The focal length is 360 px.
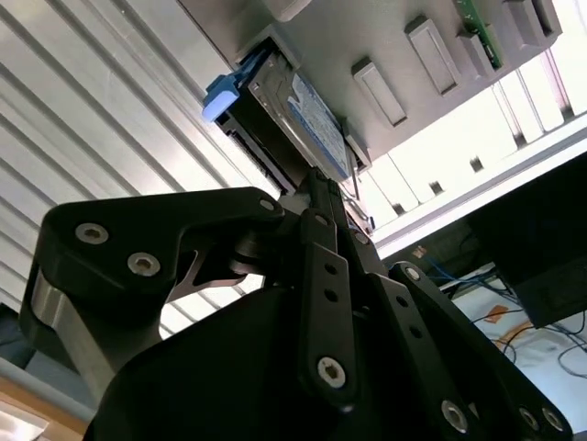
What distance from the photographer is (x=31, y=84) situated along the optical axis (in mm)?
307

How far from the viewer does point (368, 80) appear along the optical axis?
0.280 meters

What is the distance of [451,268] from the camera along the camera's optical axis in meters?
1.449

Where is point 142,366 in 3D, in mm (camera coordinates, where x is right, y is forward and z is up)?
(-25, 61, -25)

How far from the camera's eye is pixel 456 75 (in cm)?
27.3

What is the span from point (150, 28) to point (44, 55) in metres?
0.095

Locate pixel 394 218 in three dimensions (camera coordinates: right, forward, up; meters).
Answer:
(0.102, 0.362, 0.000)

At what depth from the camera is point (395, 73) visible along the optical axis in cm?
28.1

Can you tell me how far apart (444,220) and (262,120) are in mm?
263

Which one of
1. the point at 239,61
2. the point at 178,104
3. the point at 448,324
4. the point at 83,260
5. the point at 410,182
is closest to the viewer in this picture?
the point at 83,260

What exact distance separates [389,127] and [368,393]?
25.9 centimetres

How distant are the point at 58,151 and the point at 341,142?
268 mm

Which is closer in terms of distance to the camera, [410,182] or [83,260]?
[83,260]

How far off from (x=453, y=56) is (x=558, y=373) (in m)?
1.701

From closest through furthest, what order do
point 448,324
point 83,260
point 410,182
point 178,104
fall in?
point 83,260, point 448,324, point 178,104, point 410,182

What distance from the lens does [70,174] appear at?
35.0 cm

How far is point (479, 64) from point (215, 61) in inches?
7.89

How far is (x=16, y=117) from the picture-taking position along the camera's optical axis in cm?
32.2

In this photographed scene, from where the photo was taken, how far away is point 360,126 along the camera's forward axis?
11.95 inches

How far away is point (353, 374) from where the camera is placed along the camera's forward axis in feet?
0.222

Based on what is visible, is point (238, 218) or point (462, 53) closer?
point (238, 218)

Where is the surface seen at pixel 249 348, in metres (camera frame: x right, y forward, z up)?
(-0.008, 0.071, -0.025)

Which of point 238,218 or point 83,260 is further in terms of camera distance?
point 238,218
